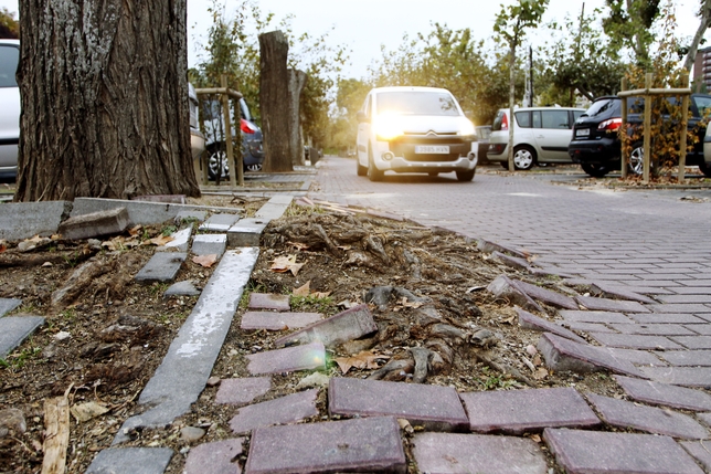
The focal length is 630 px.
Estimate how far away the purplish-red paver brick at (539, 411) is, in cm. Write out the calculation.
Endpoints: (467, 415), (590, 407)
Real span ≈ 35.2 cm
Span in the image = √((590 − 467)² + (415 − 407)²) = 123 px
Distance = focal length × real span ÷ span in the image = 630 × 35.2 ÷ 123 = 180.3 cm
